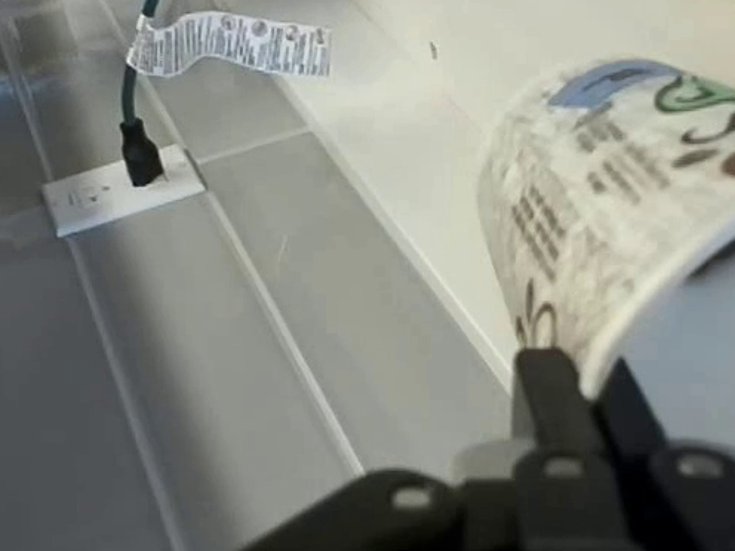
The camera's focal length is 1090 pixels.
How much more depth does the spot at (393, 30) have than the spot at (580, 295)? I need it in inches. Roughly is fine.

about 33 inches

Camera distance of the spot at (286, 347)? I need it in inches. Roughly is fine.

about 30 inches

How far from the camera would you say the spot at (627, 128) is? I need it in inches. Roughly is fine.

about 7 inches

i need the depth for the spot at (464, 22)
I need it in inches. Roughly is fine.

about 33 inches

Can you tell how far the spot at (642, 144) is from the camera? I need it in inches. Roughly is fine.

about 7 inches

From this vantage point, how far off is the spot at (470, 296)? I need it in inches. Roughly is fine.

about 30 inches

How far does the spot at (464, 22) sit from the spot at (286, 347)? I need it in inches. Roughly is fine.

about 11 inches

